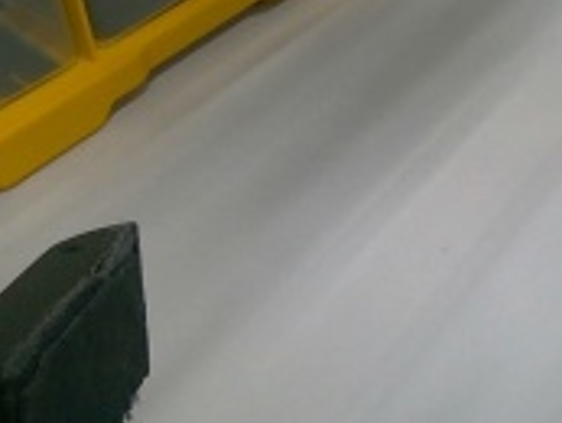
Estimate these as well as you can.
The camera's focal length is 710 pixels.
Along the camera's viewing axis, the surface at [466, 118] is 313 mm out.
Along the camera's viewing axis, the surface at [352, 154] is 301 mm out.
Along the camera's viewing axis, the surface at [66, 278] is 81 mm out.
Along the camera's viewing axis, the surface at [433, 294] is 251 mm out.
